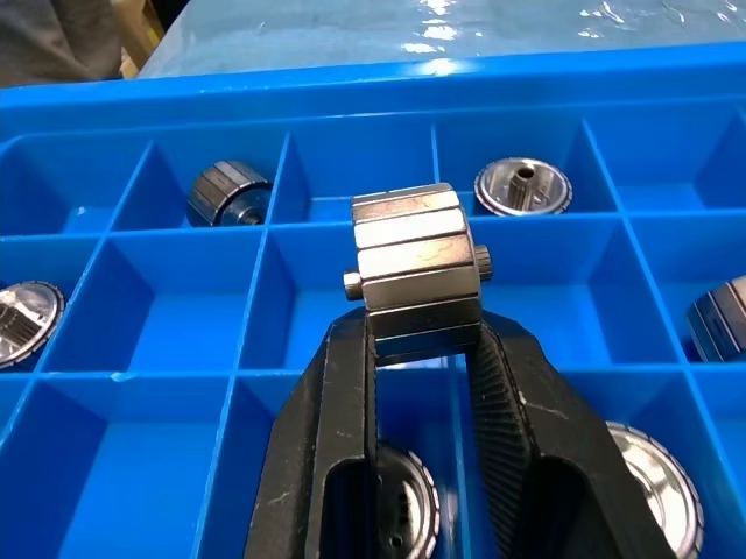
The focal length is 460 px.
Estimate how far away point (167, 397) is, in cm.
12.5
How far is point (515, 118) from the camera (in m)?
0.150
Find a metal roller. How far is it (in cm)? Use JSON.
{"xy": [414, 262], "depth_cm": 8.6}
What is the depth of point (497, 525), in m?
0.073
